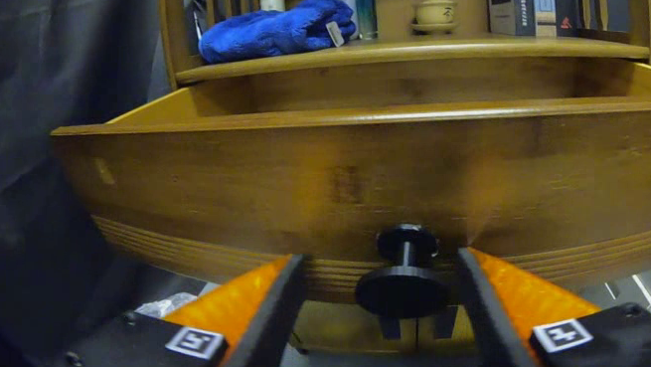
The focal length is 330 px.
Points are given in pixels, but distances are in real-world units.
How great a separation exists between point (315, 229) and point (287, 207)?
0.019 m

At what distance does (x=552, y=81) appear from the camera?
0.338 metres

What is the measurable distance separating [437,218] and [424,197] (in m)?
0.015

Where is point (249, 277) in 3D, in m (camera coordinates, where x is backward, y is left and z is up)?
(-0.134, 0.034, -0.048)

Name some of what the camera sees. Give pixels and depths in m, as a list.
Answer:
- teacup (434, 12): 0.460 m

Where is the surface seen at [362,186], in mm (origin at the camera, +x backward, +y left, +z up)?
(-141, -16, -2)

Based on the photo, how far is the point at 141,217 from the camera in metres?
0.205

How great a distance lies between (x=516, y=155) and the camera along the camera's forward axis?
0.116 meters

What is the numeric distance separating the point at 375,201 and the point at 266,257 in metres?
0.081

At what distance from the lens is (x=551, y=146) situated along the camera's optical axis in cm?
10.9

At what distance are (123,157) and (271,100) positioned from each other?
0.316 metres

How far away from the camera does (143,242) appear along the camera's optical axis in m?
0.219

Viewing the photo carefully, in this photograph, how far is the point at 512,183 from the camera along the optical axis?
0.123 m

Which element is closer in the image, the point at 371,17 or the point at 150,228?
the point at 150,228

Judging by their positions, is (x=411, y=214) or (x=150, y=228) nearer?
(x=411, y=214)

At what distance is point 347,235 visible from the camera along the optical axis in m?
0.160

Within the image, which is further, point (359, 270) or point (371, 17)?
point (371, 17)

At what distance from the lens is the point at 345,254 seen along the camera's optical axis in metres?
0.168
